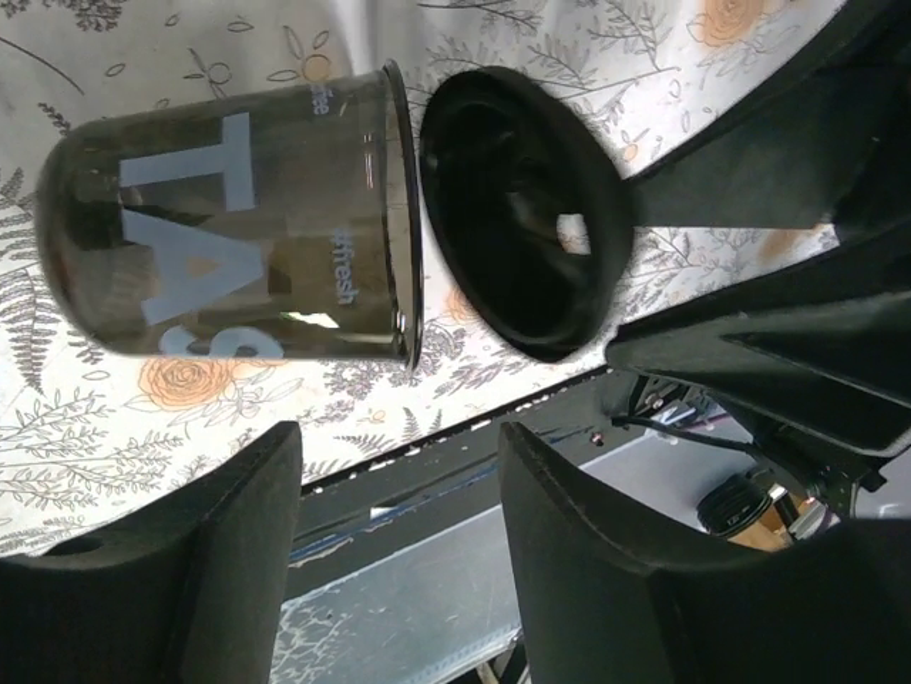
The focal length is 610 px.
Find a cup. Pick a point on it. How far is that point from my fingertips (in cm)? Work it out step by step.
Where the fingertips would meet: pixel (402, 426), depth ~ 14.9 cm
Cup: pixel (229, 221), depth ~ 13.5 cm
Ahead = object depth - fingertip depth = 13.5 - 14.9 = -1.4 cm
Right of the fingertips ~ -3.8 cm
Down from the fingertips ~ -4.7 cm
Distance = sqrt(ahead**2 + right**2 + down**2) = sqrt((-1.4)**2 + (-3.8)**2 + (-4.7)**2) = 6.2 cm
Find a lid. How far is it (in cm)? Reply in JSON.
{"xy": [520, 170], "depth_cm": 17.0}
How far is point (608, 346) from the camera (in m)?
0.183
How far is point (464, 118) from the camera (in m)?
0.174
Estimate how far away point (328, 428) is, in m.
0.331
